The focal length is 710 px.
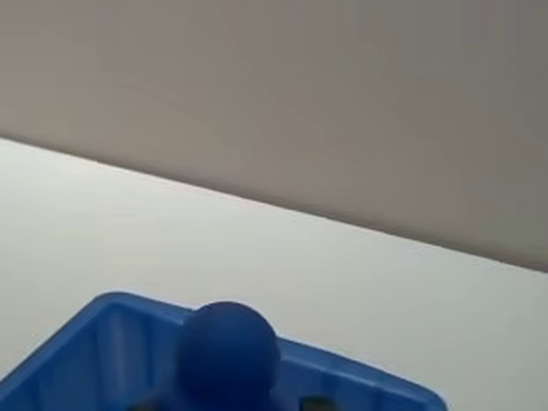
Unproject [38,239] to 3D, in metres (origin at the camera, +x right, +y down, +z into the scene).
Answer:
(-0.181, 0.026, 0.531)

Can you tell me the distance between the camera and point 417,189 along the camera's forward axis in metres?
0.545

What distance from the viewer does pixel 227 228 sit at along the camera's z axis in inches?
21.94

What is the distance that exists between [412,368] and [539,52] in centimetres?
21.8

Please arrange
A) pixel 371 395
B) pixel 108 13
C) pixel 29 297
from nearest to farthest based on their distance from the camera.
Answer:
1. pixel 371 395
2. pixel 29 297
3. pixel 108 13

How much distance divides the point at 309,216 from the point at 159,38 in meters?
0.190

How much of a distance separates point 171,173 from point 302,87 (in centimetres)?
15.4

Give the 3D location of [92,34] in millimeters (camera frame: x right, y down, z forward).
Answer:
(-157, -147, 606)

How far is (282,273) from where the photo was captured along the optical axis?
50.7 centimetres

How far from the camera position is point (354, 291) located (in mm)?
491

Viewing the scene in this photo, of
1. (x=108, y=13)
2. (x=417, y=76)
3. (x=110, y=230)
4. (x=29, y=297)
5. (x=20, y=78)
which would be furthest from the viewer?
(x=20, y=78)

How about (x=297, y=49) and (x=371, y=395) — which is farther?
(x=297, y=49)

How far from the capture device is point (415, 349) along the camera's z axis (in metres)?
0.439

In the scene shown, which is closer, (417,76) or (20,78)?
(417,76)

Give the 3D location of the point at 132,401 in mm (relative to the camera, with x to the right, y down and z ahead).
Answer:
(-77, 106, 372)

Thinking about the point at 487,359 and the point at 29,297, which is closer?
the point at 487,359

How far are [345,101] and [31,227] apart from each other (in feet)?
0.860

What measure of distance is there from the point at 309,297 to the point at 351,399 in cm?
17.1

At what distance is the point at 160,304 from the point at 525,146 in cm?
28.6

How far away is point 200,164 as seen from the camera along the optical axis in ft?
2.024

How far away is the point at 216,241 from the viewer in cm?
54.0

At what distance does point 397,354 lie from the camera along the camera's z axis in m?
0.434

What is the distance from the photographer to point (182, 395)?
0.497ft
